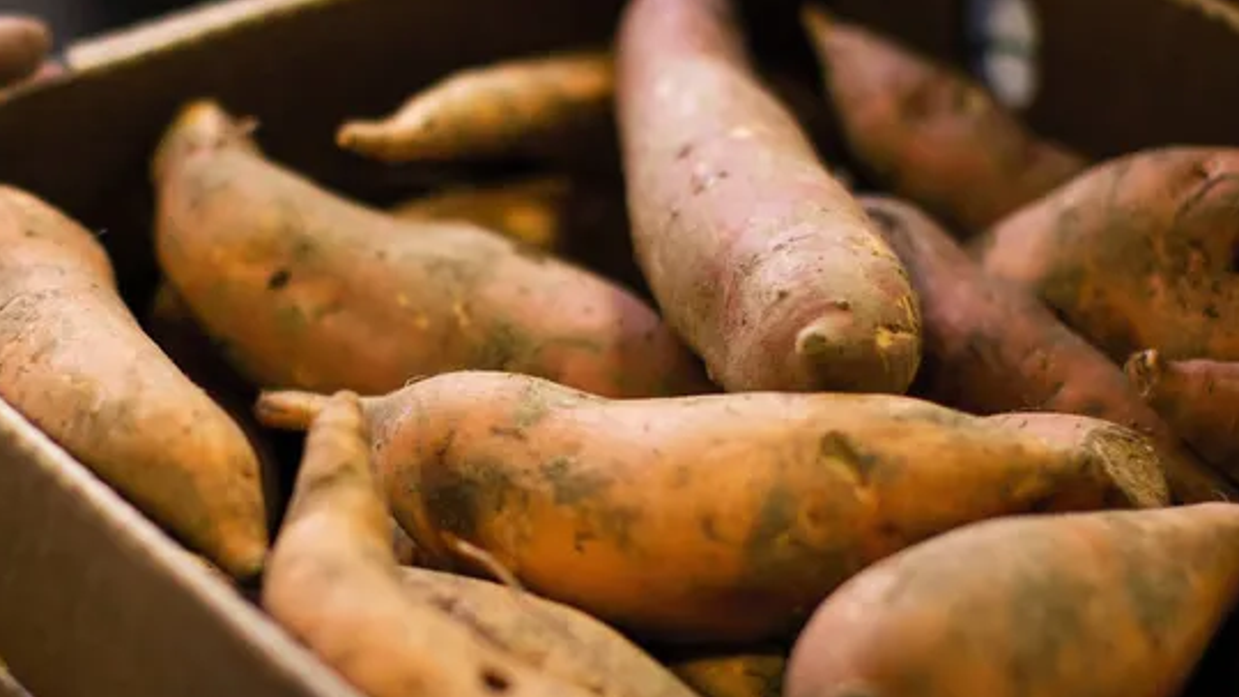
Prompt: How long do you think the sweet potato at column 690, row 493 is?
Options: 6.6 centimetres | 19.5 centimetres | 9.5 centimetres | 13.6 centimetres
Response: 19.5 centimetres

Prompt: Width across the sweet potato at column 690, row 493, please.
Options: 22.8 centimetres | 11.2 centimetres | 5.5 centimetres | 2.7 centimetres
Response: 5.5 centimetres

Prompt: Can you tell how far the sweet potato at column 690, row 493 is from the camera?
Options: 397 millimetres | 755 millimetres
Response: 755 millimetres

